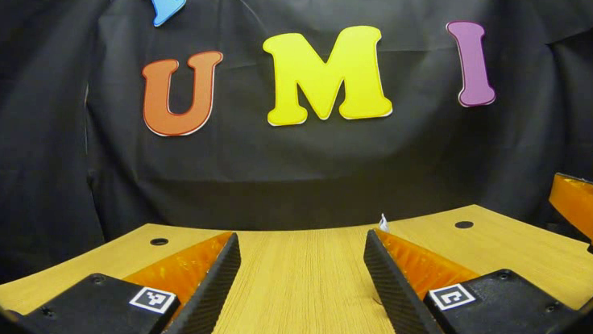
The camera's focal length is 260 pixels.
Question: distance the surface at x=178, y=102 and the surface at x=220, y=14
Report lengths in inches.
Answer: 12

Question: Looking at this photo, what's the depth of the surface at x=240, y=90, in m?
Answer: 0.60

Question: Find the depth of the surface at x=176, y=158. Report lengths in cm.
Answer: 62

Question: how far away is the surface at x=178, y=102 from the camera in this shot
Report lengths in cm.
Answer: 61

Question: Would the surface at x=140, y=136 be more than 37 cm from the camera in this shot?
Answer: Yes

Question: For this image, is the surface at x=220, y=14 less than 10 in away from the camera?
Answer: No

